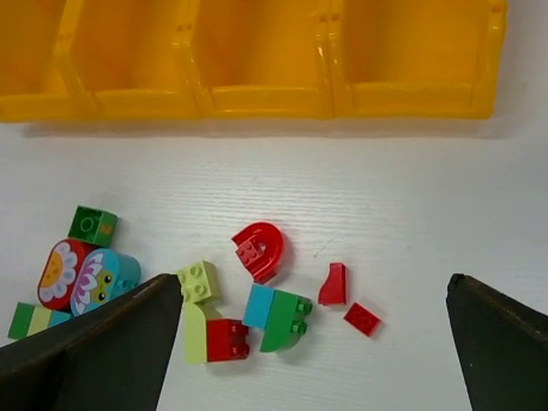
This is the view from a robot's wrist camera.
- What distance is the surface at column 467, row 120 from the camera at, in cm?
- 37.0 cm.
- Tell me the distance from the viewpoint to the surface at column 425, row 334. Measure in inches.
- 13.3 in.
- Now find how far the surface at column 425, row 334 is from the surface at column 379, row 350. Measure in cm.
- 3.6 cm.
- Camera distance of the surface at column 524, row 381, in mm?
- 88 mm.
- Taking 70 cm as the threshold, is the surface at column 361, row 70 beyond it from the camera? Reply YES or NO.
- NO.
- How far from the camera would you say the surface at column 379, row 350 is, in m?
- 0.346 m.
